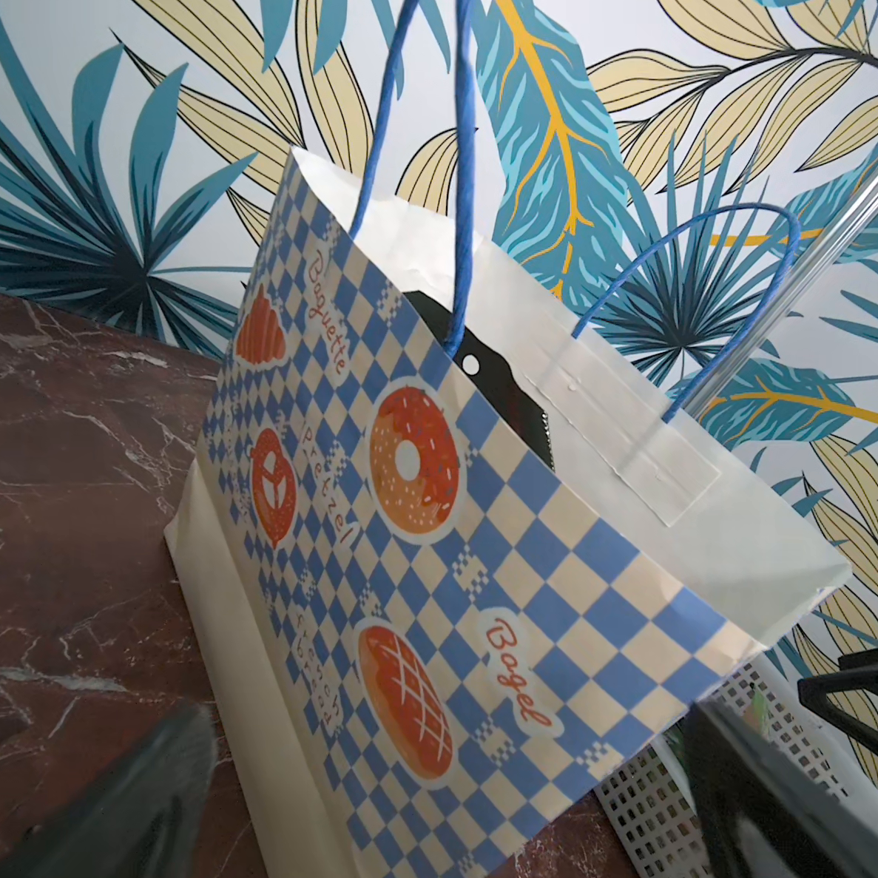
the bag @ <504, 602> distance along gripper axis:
4.3cm
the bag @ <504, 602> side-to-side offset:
right: 1.6cm
